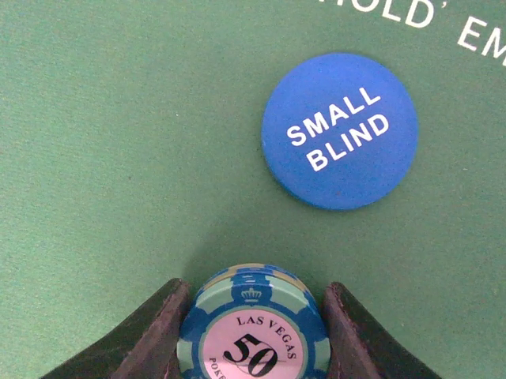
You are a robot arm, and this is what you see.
(1) If the image were spun half a turn in its own plane, would the blue disc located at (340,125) lie to the right or left of the chip located at (251,325)? Answer in JSON.
Solution: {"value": "left"}
(2) If this photo were flipped horizontally, which side of the blue disc would the chip located at (251,325) appear on, left or right? Answer in JSON.
Solution: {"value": "right"}
(3) With pixel rows counted downward from the top edge, which has the larger row number, the chip located at (251,325) or the blue disc? Answer in JSON.
Solution: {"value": "the chip"}
